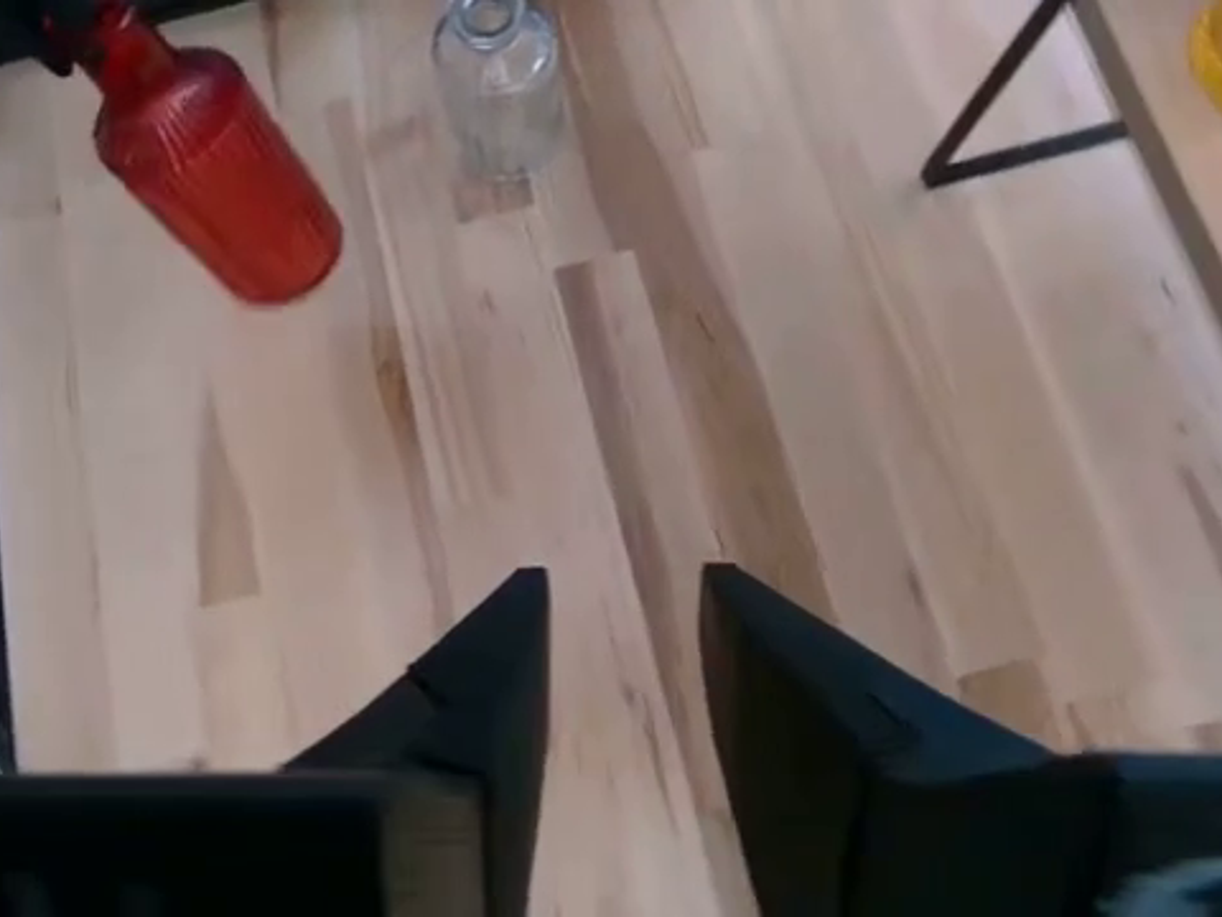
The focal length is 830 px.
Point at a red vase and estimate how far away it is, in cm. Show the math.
Pixel: (194, 149)
Edges: (145, 204), (258, 100)
Size in pixels = sqrt((258 - 145)**2 + (204 - 100)**2) = 154 px
Actual size ~ 5.5 cm
Depth = focal length * actual size / size in pixels = 830 * 5.5 / 154 = 29.6 cm
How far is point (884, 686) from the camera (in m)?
0.07
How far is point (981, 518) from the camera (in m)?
0.40
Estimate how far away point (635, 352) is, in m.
0.43
